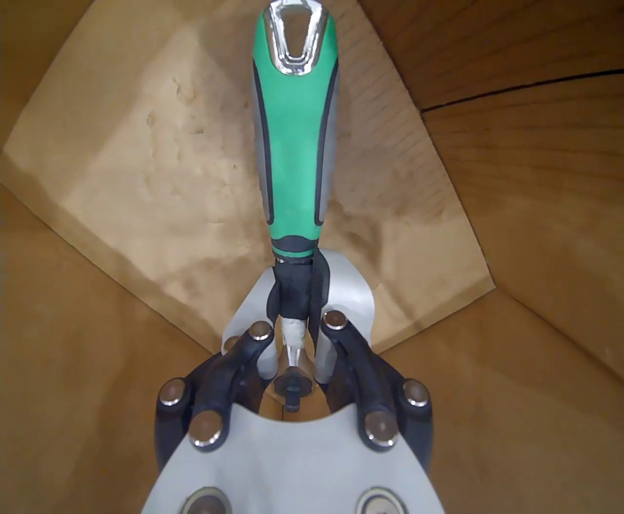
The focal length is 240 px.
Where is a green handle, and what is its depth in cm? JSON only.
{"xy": [295, 93], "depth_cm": 6.9}
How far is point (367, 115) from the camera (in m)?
0.129
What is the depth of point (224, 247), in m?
0.159
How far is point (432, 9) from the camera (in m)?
0.076
